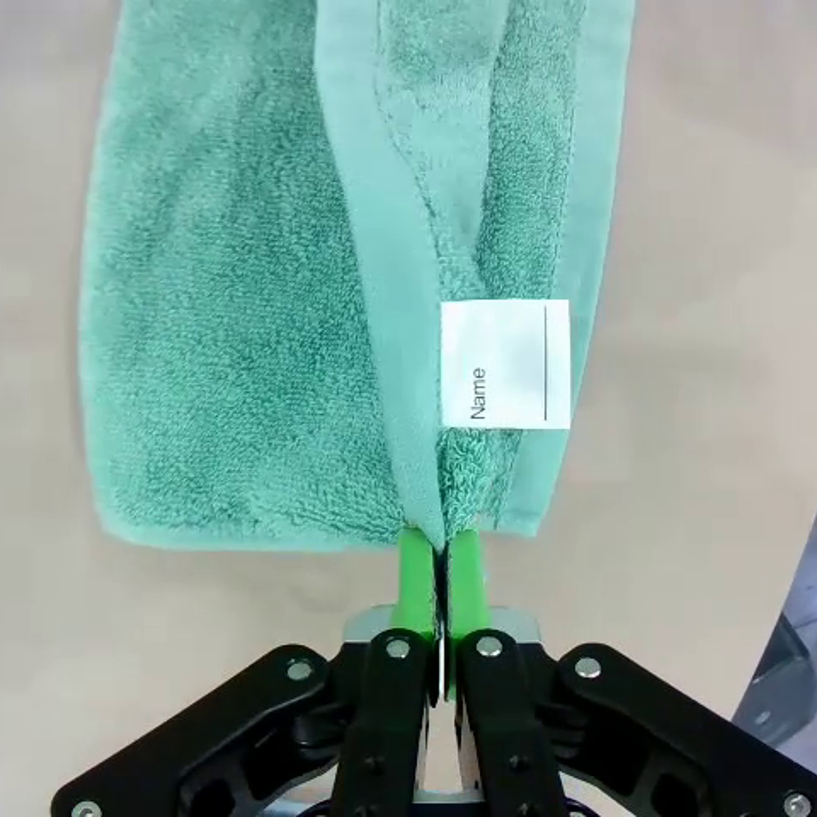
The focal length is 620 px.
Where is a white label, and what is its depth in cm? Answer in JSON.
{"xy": [506, 365], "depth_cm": 14.0}
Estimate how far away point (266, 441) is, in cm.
19.1
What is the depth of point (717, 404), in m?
0.220
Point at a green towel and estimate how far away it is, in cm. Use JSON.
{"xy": [244, 307], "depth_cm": 17.8}
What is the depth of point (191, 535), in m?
0.201
